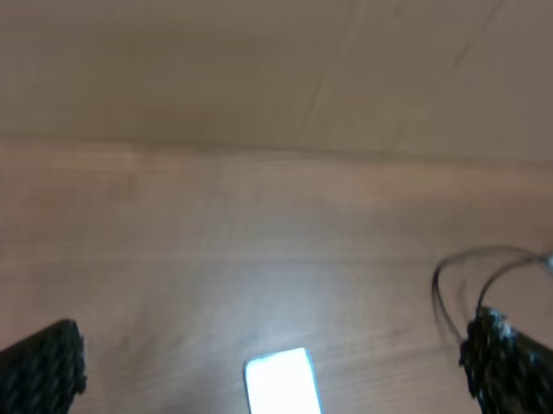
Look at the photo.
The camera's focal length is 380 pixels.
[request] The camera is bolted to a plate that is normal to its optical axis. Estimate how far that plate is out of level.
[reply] About 29°
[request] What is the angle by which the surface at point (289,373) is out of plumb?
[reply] About 89°
